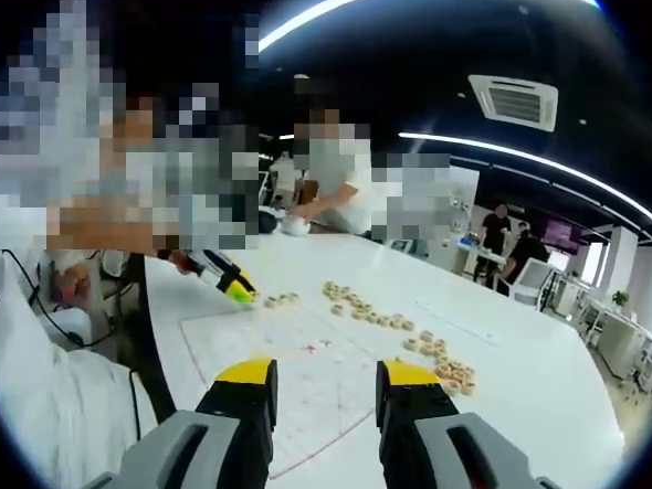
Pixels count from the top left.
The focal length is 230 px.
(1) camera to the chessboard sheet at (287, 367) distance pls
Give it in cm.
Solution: 28.1cm
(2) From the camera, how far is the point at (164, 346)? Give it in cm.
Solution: 24.1cm
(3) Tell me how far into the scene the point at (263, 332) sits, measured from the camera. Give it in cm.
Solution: 34.3cm
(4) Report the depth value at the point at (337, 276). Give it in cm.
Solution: 67.3cm
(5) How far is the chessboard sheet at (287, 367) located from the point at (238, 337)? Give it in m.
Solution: 0.092m
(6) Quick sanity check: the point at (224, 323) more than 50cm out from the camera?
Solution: no
